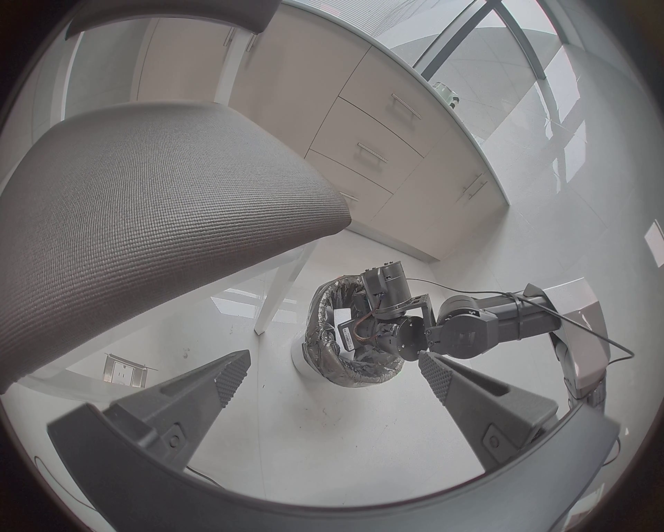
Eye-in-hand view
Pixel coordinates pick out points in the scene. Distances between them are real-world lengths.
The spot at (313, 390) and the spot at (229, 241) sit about 50.7 cm from each other.
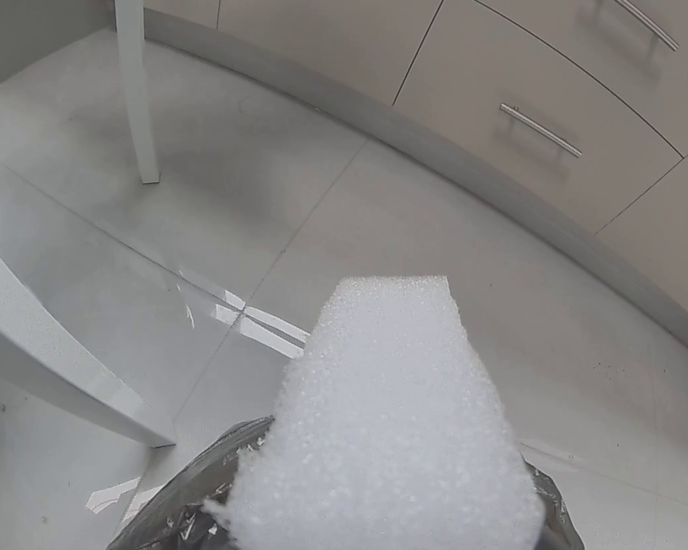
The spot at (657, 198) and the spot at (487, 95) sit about 34.7 cm from each other.
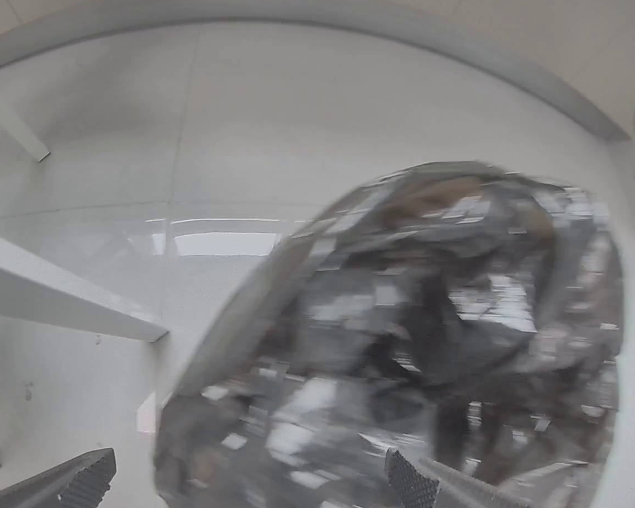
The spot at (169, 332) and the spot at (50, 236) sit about 23.4 cm from each other.
